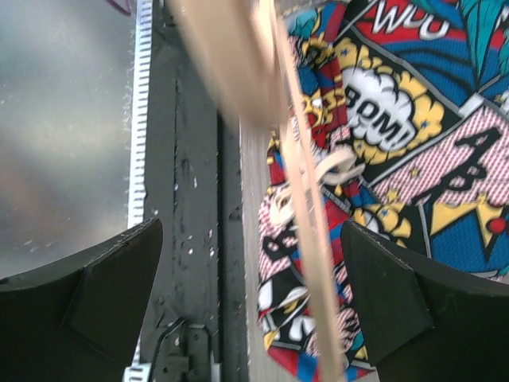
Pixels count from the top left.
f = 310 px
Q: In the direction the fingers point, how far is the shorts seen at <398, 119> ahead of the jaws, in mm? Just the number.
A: 200
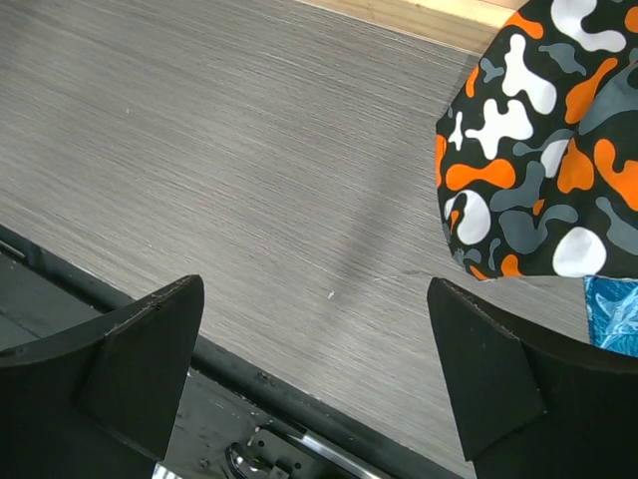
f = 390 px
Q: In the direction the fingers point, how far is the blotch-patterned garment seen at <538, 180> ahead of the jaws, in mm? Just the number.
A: 142
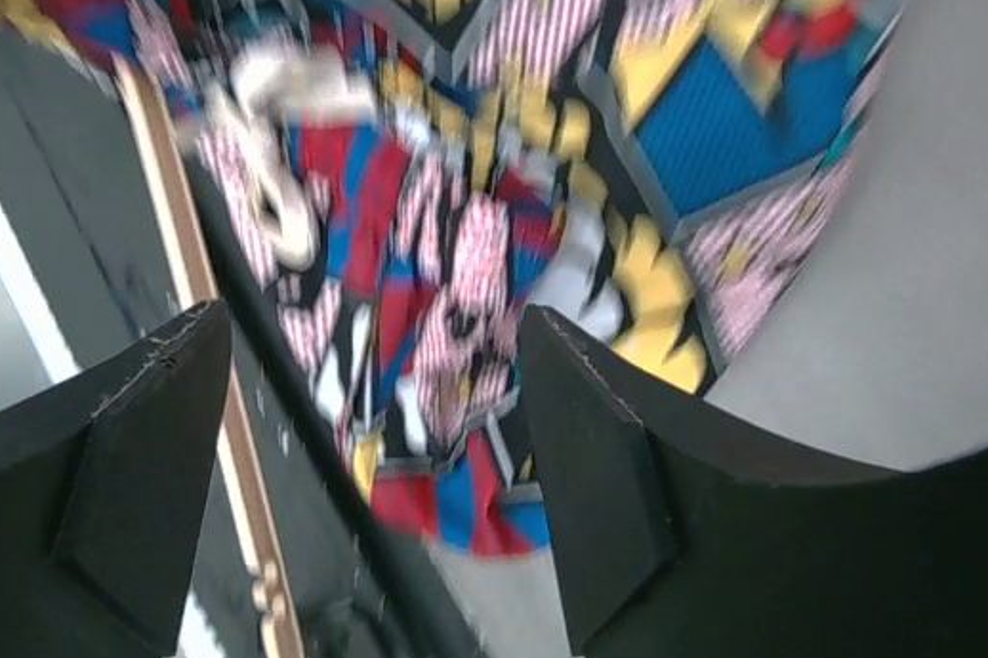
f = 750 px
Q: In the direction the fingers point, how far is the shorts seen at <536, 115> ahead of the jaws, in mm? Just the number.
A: 156
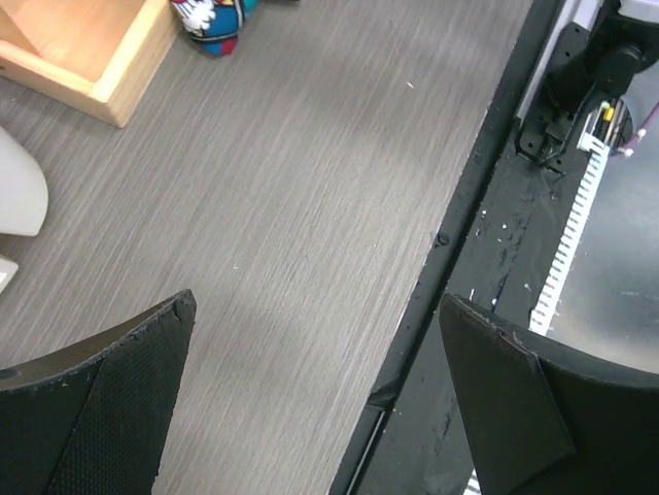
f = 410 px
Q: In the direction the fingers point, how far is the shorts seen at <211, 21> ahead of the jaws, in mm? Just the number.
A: 343
